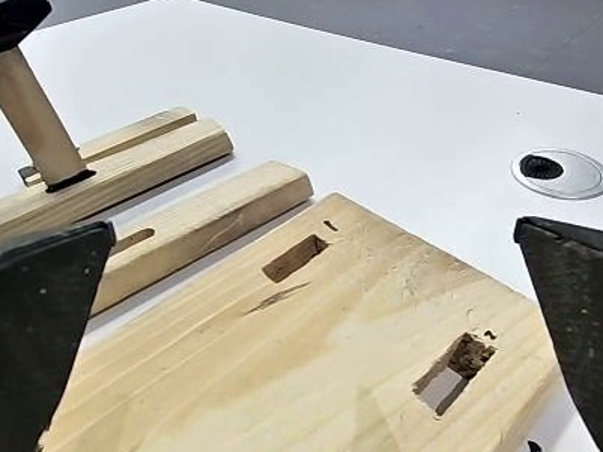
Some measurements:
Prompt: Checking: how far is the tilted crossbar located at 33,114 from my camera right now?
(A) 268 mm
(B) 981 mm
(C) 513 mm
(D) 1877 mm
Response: (A) 268 mm

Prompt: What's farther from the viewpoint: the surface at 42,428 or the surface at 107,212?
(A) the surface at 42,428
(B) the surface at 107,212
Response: (B) the surface at 107,212

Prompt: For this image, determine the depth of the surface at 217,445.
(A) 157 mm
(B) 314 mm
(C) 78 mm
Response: (A) 157 mm

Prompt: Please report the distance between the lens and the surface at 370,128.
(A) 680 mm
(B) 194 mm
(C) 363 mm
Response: (C) 363 mm

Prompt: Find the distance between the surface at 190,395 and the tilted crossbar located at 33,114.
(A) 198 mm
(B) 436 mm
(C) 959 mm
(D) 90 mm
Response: (A) 198 mm

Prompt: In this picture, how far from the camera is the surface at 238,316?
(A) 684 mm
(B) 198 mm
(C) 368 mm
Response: (B) 198 mm

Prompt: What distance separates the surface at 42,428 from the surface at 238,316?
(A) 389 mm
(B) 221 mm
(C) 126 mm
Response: (C) 126 mm

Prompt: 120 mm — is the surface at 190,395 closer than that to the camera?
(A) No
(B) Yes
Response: (A) No

